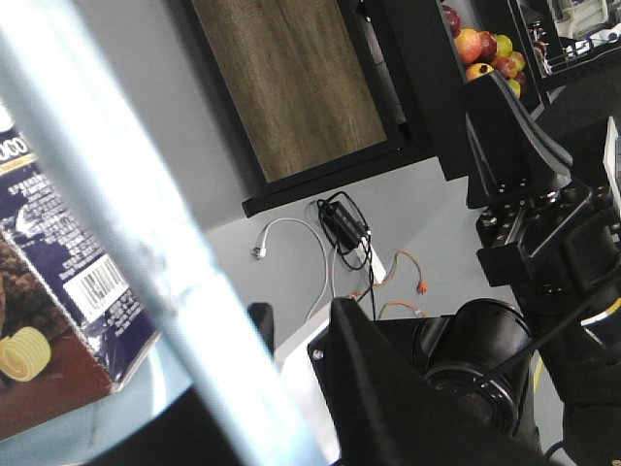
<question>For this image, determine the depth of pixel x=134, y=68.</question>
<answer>about 119 cm</answer>
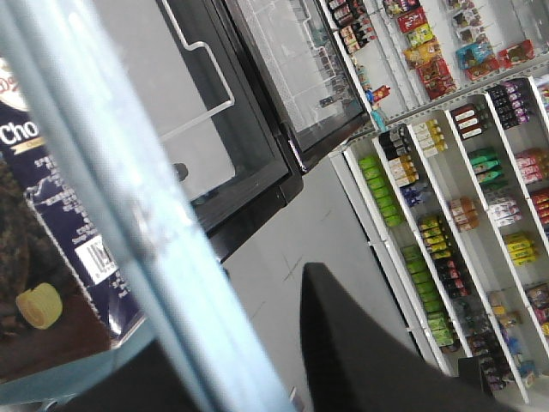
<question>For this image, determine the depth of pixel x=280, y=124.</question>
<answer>about 81 cm</answer>
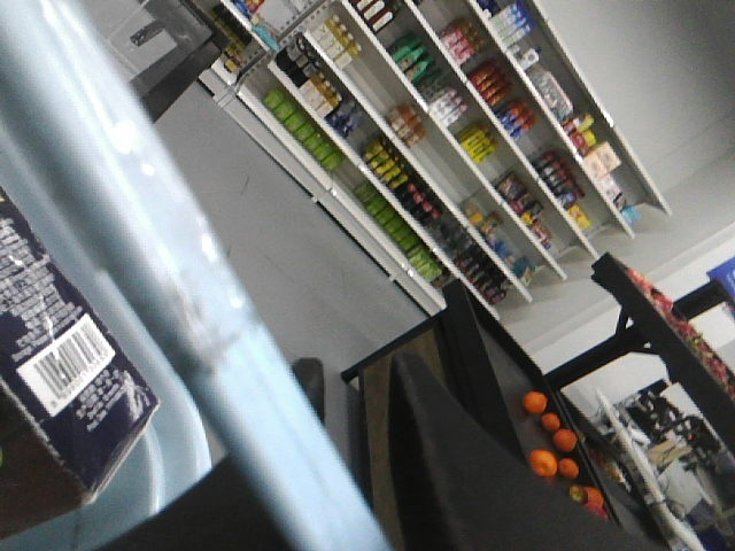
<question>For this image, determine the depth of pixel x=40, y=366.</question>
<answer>about 19 cm</answer>
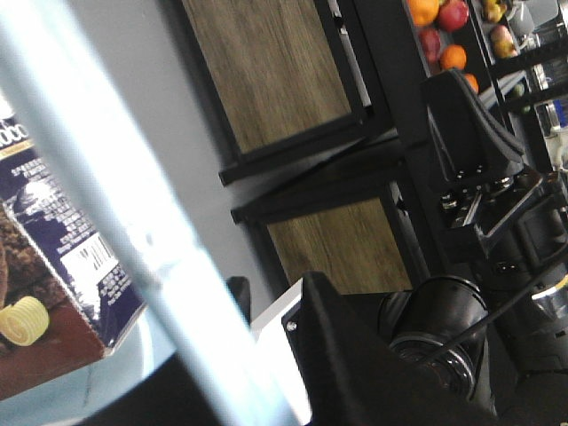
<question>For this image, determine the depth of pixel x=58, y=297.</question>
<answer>about 18 cm</answer>
